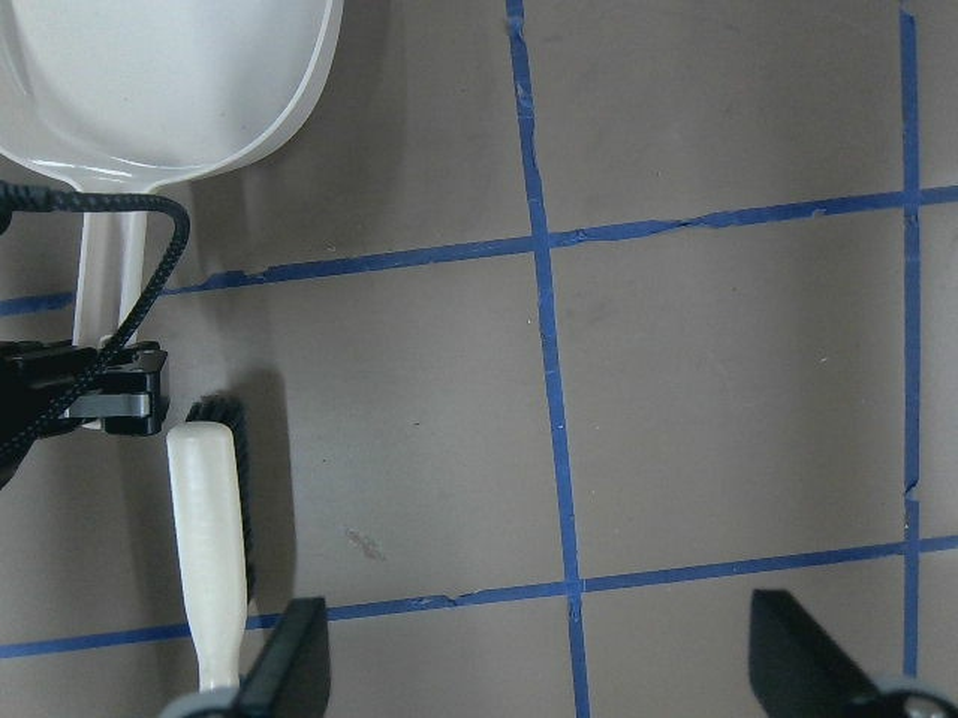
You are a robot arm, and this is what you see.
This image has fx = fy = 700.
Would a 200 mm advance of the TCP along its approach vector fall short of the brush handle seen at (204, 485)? yes
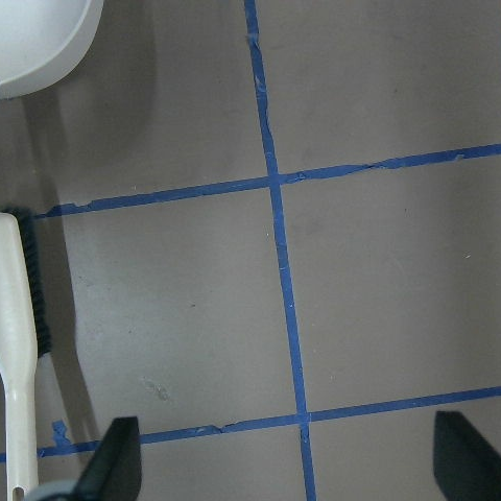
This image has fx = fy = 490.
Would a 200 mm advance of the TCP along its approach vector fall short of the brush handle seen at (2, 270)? yes
